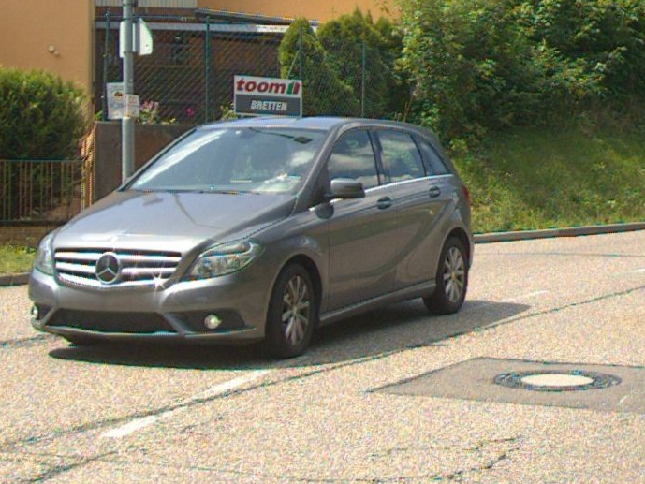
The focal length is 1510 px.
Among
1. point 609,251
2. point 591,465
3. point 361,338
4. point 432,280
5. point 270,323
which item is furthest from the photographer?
point 609,251

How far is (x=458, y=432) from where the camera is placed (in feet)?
24.4

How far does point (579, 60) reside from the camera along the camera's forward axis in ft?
88.5

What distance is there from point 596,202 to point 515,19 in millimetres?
3493

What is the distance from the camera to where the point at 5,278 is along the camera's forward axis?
14.6m

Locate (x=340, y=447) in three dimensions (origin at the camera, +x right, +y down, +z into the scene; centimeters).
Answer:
(9, 90, 715)

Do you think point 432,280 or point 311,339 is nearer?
point 311,339

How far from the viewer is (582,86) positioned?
25964 mm

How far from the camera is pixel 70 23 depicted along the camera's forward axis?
25.4 m

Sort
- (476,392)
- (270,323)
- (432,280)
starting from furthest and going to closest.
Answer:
(432,280)
(270,323)
(476,392)

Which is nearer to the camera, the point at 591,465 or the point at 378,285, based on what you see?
the point at 591,465

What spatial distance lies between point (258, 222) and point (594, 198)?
1490 centimetres

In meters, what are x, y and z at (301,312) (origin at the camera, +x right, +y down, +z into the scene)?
(-0.13, 0.44, 10.28)

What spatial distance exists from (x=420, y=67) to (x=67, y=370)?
45.5 ft

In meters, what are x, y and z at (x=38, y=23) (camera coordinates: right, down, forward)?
(-4.62, -3.43, 25.37)

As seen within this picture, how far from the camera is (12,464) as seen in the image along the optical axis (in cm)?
675

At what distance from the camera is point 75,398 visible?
867cm

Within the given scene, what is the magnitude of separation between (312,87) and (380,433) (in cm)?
1481

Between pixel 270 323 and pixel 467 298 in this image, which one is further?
pixel 467 298

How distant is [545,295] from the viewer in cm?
1361

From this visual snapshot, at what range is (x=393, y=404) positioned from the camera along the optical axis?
8.20m

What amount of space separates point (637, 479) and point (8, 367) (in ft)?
15.2

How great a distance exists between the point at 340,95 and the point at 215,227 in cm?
1216
